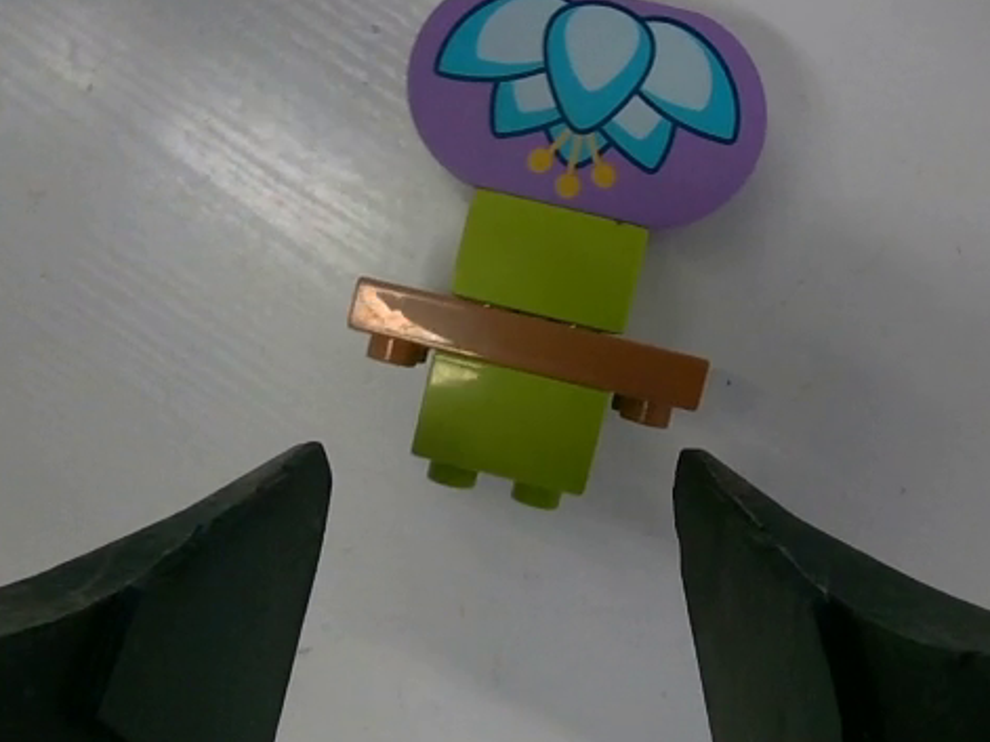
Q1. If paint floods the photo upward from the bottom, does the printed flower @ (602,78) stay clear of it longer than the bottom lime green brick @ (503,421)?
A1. yes

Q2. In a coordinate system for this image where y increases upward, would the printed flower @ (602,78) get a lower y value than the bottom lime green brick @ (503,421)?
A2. no

